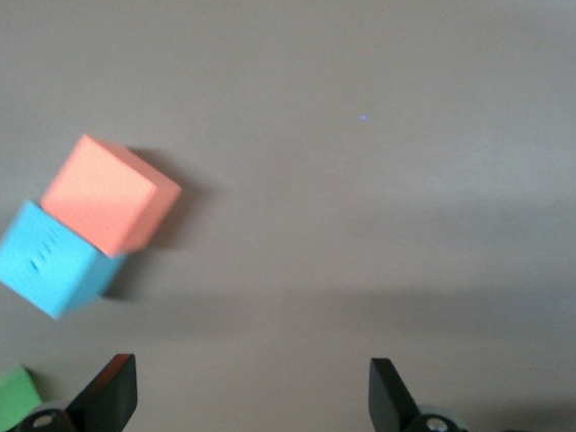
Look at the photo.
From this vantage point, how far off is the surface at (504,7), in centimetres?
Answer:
approximately 31.4 centimetres
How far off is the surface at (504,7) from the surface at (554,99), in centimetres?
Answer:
approximately 8.1 centimetres
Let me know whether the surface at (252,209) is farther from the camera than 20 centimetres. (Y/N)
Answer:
Y
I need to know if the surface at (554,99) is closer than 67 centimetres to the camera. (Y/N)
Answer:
Y
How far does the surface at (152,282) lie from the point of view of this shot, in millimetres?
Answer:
approximately 329 millimetres
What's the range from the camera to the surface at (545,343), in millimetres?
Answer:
approximately 322 millimetres
